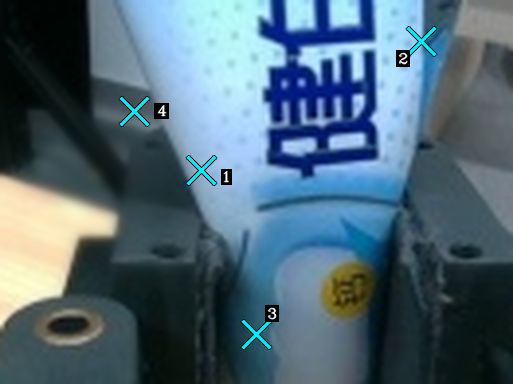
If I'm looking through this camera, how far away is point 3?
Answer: roughly 3.4 in
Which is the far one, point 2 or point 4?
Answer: point 4
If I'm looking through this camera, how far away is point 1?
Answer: roughly 3.2 in
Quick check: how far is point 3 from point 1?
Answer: roughly 0.7 in
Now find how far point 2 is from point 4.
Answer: roughly 67.3 in
